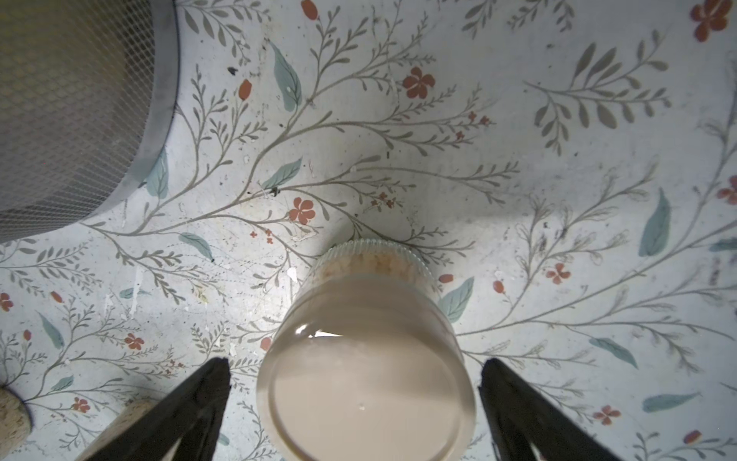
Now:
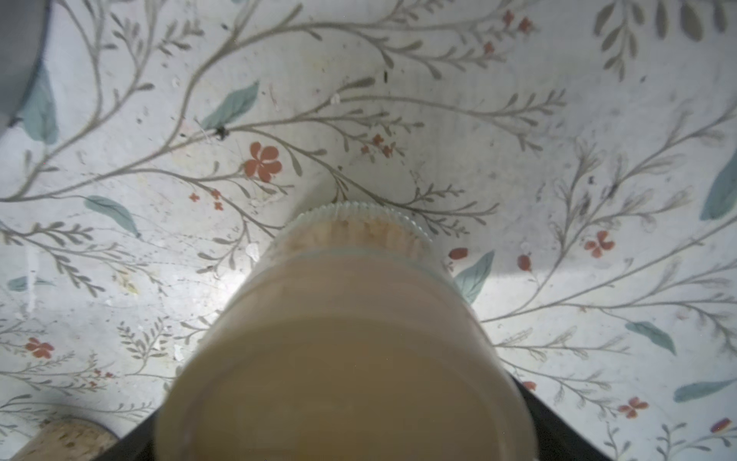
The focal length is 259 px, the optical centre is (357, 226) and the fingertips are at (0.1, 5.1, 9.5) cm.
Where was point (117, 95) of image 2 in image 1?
[208, 167]
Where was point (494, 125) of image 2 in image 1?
[467, 186]
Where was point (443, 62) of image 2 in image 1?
[428, 145]
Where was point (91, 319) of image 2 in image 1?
[173, 320]
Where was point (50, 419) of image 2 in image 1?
[133, 399]
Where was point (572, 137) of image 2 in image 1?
[526, 194]
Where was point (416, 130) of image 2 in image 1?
[410, 189]
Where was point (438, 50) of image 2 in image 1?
[424, 137]
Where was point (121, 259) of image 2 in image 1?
[199, 277]
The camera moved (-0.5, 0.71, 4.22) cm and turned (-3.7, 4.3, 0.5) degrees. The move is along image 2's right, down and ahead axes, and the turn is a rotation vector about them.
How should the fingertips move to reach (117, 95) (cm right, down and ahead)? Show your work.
Same point in image 1: (208, 167)
Lens distortion: small
Without the rotation = (208, 167) rotated by (3.7, -4.3, -0.5) degrees = (177, 147)
Shift in x = 177 - 117 = 60 px
Pixels from centre = 177 - 357 = -180 px
Depth = (focal length × move right - pixels from centre × move ahead) / shift = (259 × (-0.5) - (-180) × 4.22) / 60 = (-129.5 - (-759.6)) / 60 = 630.1 / 60 = 10.5 cm
Right of the camera ≈ -9.8 cm
Down from the camera ≈ -5.0 cm
From the fingertips = (right, down, depth) - fingertips = (-9.8, -5.0, 10.5) - (0.1, 5.1, 9.5) = (-9.9, -10.1, 1.0) cm
Between the fingers? no
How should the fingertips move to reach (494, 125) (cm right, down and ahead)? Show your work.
Same point in image 1: (467, 186)
Lens distortion: small
Without the rotation = (467, 186) rotated by (3.7, -4.3, -0.5) degrees = (445, 169)
Shift in x = 445 - 494 = -49 px
Pixels from centre = 445 - 357 = 88 px
Depth = (focal length × move right - pixels from centre × move ahead) / shift = (259 × (-0.5) - 88 × 4.22) / (-49) = (-129.5 - 371.36) / (-49) = -500.86 / (-49) = 10.2 cm
Right of the camera ≈ 5.5 cm
Down from the camera ≈ -3.7 cm
From the fingertips = (right, down, depth) - fingertips = (5.5, -3.7, 10.2) - (0.1, 5.1, 9.5) = (5.4, -8.8, 0.7) cm
Between the fingers? no
